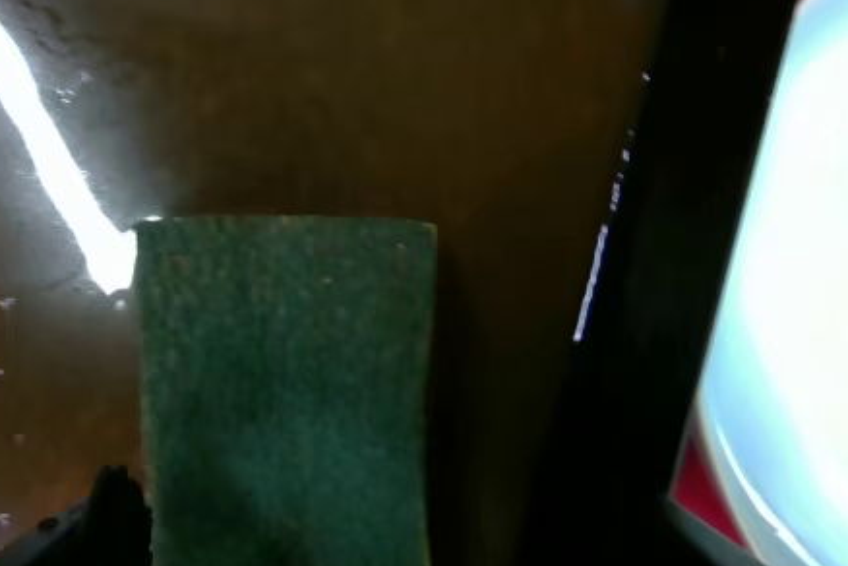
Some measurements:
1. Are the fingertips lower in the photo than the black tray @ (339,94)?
yes
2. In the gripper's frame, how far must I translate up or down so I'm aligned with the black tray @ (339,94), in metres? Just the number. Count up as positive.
0.050
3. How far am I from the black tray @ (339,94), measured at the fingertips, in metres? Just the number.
0.089
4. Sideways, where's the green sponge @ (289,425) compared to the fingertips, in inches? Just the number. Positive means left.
0.6
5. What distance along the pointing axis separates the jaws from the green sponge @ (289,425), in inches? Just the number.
0.7
